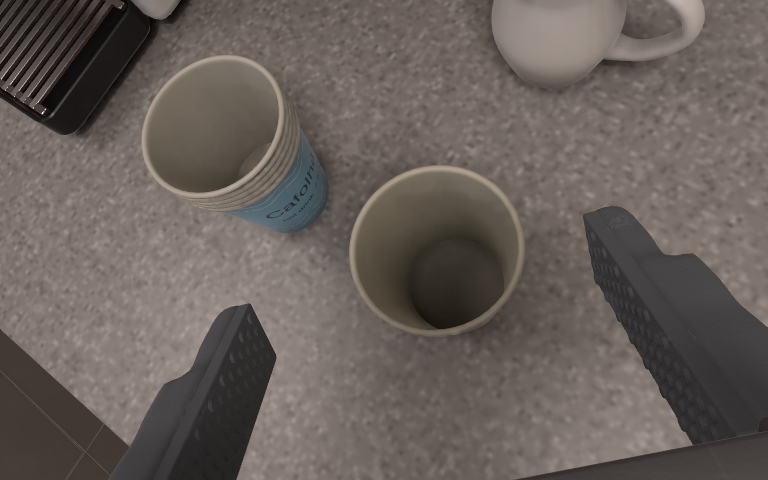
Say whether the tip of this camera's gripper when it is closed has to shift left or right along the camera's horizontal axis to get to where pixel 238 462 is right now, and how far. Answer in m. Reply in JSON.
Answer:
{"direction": "left", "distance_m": 0.042}

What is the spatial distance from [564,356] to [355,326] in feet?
0.40

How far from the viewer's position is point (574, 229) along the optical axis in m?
0.33

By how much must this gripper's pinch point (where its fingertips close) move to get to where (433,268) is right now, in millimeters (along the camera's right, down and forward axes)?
(20, 3, 186)

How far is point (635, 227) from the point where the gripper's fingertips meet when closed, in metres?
0.06

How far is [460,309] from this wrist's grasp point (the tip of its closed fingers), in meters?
0.18

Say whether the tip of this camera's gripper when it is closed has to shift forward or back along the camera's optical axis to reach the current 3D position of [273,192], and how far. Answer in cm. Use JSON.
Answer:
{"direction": "forward", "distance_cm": 14.5}

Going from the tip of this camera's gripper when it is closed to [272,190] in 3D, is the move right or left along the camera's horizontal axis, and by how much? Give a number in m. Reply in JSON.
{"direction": "left", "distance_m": 0.067}

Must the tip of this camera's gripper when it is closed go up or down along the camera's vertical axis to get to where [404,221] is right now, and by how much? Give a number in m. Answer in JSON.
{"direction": "up", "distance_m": 0.023}

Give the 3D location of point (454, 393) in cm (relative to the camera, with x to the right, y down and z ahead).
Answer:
(4.0, 8.8, 32.3)

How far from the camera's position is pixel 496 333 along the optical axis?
1.070 feet

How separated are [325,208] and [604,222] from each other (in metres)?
0.26

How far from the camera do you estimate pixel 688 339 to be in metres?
0.09

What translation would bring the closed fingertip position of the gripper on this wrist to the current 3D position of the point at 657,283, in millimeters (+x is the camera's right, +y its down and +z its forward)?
(42, -5, -47)

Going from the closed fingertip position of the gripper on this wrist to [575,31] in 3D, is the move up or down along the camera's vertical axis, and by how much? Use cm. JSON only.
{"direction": "up", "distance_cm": 12.2}

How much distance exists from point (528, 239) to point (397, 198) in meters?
0.10

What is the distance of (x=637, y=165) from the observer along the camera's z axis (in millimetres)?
333

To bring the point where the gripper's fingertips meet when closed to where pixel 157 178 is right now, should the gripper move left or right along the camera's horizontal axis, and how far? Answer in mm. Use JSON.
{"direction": "left", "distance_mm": 122}

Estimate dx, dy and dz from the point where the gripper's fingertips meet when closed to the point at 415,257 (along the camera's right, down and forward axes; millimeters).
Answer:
(10, -3, 185)

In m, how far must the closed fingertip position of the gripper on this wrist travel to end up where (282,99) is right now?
0.16
